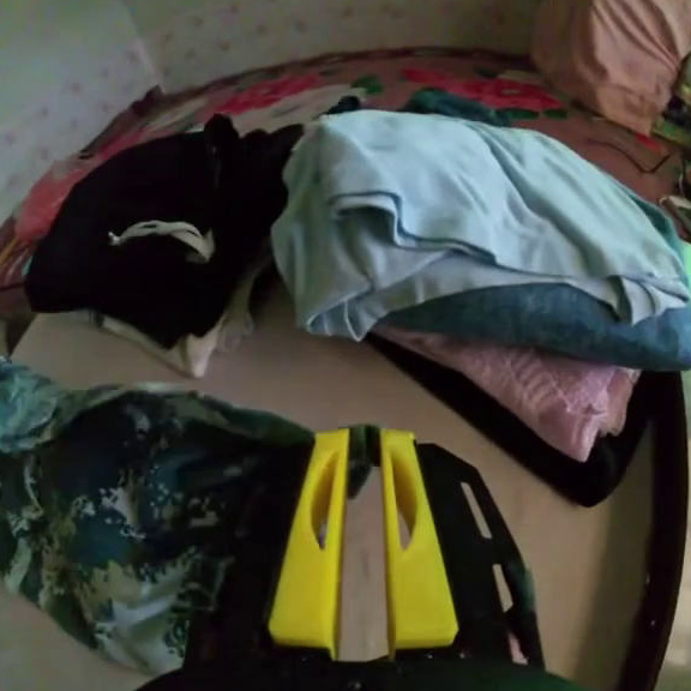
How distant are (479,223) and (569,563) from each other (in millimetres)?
244

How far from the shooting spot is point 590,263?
0.17m

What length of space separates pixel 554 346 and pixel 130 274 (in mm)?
382

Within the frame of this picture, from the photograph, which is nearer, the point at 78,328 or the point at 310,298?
the point at 310,298

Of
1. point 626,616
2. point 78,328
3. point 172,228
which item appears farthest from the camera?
point 78,328

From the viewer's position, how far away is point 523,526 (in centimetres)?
20.3

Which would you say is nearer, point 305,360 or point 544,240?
point 544,240

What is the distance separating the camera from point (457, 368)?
0.859ft

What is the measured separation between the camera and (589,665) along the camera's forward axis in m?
0.13

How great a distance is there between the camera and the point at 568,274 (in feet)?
0.58

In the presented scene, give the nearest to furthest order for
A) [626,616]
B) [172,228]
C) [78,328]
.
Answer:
[626,616]
[172,228]
[78,328]

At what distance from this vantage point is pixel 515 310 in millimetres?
192

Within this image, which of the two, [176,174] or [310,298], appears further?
[176,174]

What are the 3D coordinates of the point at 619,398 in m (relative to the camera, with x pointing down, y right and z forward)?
(0.028, 0.219, 0.214)

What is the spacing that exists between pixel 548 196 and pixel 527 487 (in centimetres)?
21.1

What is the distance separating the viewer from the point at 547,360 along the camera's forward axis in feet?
0.76

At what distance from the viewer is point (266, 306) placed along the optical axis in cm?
35.8

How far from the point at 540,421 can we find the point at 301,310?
0.619ft

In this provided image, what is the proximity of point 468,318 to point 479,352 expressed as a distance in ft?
0.18

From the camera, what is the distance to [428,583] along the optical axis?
0.185ft

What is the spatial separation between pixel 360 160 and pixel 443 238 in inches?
2.47

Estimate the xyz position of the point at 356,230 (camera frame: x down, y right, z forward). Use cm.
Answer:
(-6.4, 0.6, 18.7)

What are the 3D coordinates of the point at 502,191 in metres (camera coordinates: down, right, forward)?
(-0.103, 0.096, 0.196)
